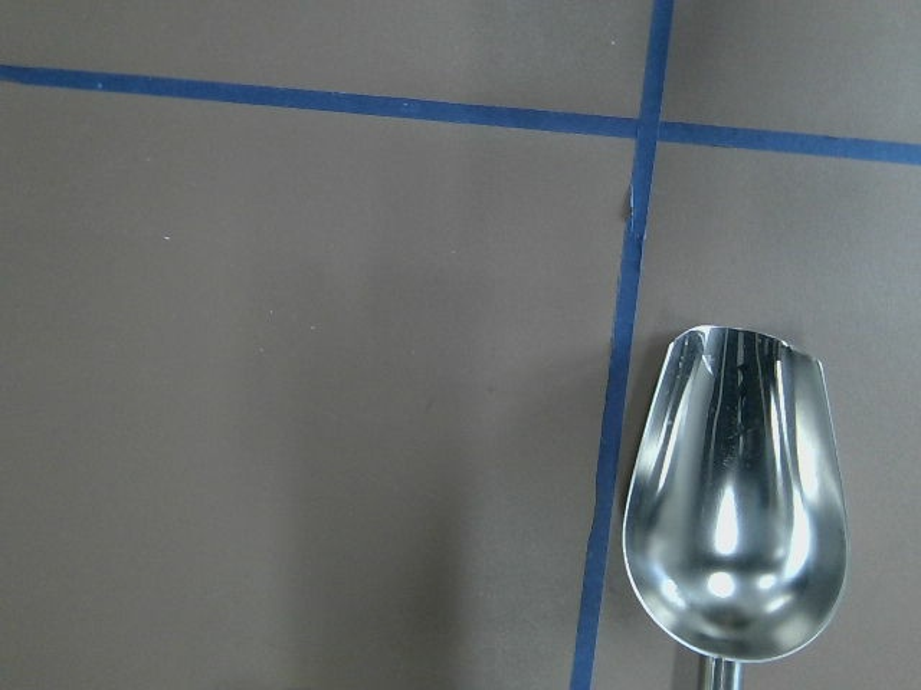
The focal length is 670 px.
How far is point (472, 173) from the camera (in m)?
0.336
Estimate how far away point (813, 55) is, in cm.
32.3
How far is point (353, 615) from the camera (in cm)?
34.3
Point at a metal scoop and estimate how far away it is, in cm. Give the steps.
Pixel: (737, 531)
Edge pixels: (626, 508), (844, 508)
Size in pixels = 844 - 626 = 218 px
Physical size ~ 9.8 cm
Depth = focal length * physical size / size in pixels = 670 * 9.8 / 218 = 30.1 cm
